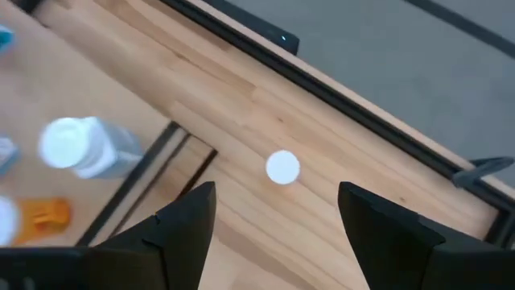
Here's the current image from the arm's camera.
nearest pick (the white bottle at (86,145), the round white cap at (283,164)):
The white bottle
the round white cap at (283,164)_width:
4.4 cm
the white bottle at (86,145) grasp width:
5.0 cm
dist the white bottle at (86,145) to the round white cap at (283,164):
22.8 cm
